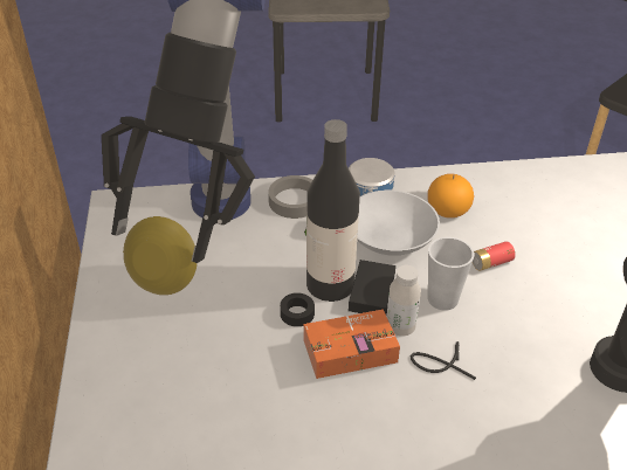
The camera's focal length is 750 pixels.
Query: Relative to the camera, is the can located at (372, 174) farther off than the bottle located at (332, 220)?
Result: yep
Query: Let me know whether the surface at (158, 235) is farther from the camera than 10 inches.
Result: yep
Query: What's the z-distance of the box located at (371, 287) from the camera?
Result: Looks like 46.0 inches.
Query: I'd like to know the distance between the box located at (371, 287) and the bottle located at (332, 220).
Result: 6.2 inches
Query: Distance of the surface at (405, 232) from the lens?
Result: 50.9 inches.
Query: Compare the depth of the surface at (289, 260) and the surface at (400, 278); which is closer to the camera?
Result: The surface at (400, 278).
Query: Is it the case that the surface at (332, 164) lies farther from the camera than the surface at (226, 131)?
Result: nope
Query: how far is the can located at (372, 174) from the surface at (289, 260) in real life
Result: That's roughly 9.5 inches.
